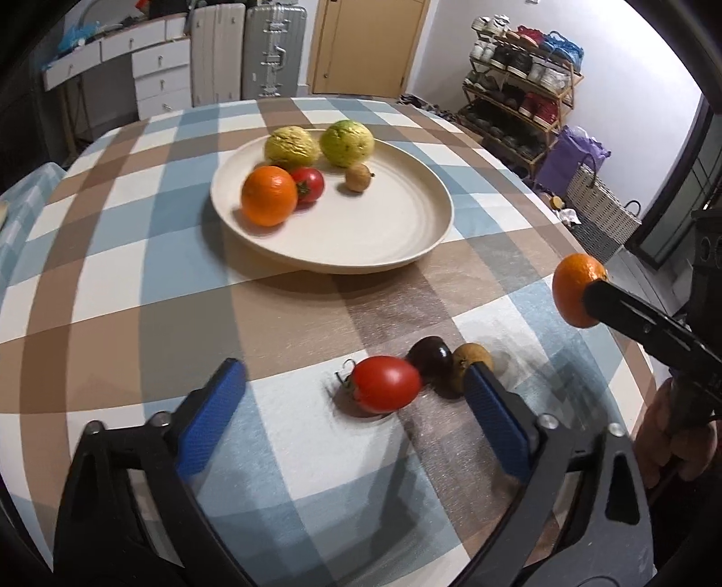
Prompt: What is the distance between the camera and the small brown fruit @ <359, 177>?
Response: The camera is 8.9in from the small brown fruit @ <359, 177>.

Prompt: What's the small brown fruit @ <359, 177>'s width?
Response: Maybe 1.0in.

